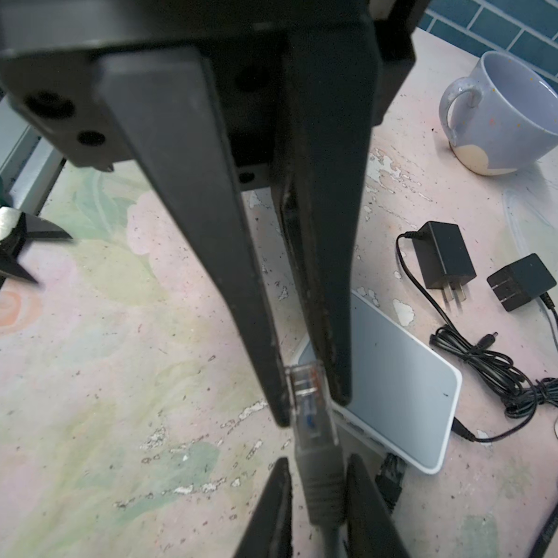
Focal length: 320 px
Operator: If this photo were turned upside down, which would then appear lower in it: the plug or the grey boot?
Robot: the plug
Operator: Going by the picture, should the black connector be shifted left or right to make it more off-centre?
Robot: right
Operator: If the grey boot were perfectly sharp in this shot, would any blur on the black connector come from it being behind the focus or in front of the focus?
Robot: behind the focus
